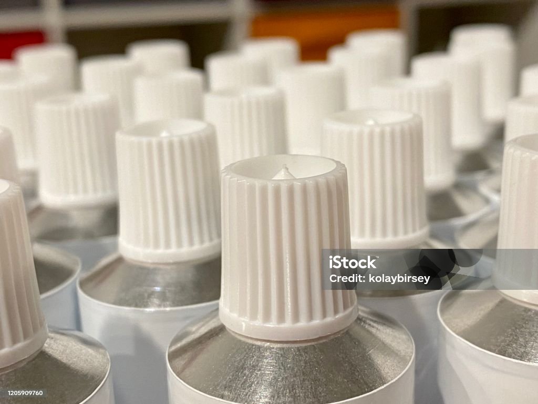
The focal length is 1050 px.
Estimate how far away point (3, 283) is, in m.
0.128
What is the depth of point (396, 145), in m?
0.148
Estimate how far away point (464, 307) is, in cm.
14.0
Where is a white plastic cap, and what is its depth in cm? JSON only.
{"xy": [283, 246], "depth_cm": 12.9}
